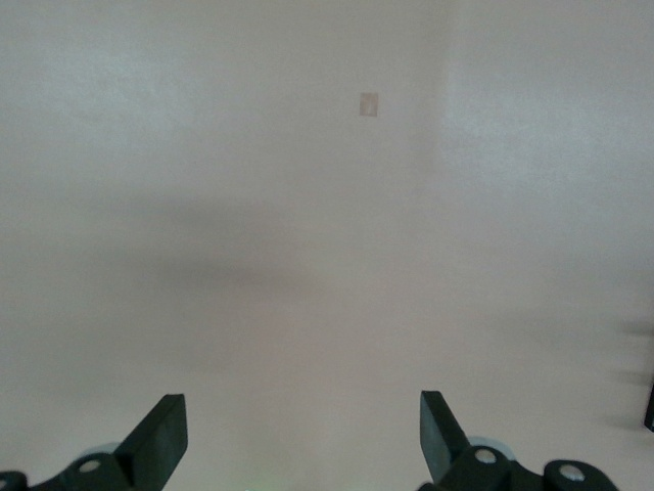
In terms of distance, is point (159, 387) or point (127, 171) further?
point (159, 387)

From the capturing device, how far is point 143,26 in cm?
52.0

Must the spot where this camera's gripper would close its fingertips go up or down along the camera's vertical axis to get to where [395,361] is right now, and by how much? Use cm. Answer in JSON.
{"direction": "down", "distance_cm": 10.6}

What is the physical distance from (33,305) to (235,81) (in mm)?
469

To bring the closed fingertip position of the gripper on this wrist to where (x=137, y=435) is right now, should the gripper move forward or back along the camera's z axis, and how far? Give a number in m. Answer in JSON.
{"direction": "back", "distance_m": 0.045}

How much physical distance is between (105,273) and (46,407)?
267 millimetres

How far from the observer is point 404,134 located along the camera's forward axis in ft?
1.732

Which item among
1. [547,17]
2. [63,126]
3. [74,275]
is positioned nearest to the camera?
[547,17]

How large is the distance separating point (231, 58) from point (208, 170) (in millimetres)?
150

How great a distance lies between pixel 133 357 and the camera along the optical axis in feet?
2.044

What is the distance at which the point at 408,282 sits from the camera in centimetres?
57.0

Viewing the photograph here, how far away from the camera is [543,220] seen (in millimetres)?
540

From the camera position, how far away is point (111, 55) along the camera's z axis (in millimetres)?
530

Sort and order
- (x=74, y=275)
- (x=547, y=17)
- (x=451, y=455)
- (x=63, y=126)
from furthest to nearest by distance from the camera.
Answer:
(x=74, y=275)
(x=63, y=126)
(x=547, y=17)
(x=451, y=455)

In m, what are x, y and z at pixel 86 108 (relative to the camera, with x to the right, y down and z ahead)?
(-0.340, -0.196, 0.547)

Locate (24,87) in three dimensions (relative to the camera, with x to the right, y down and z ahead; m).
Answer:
(-0.425, -0.225, 0.546)

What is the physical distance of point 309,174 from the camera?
0.547m

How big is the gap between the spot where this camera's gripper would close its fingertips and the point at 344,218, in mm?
407

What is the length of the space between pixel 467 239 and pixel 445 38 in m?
0.264

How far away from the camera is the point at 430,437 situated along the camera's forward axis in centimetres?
13.3

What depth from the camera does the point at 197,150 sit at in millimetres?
549

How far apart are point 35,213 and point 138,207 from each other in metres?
0.161

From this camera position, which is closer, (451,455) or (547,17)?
(451,455)

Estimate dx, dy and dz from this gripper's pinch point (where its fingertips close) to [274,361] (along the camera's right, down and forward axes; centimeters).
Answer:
(-7.6, 10.9, 44.5)

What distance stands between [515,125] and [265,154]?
0.336 metres

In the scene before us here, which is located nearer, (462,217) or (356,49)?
(356,49)

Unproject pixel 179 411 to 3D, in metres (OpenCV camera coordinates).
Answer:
(-0.056, 0.060, 0.146)
